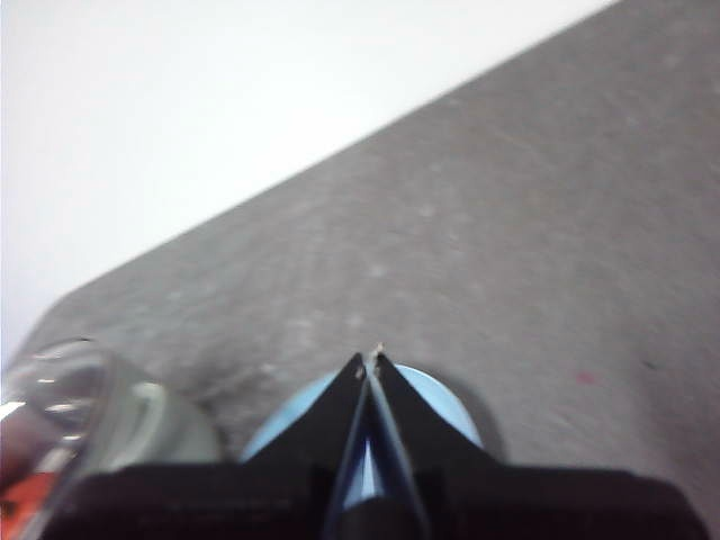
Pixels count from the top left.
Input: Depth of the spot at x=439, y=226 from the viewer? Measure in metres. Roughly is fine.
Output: 0.51 metres
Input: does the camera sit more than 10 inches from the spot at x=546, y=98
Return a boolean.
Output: true
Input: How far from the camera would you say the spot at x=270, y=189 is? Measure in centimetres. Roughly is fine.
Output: 83 centimetres
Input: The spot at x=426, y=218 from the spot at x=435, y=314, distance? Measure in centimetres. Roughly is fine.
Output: 14 centimetres
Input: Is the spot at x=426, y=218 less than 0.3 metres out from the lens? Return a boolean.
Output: false
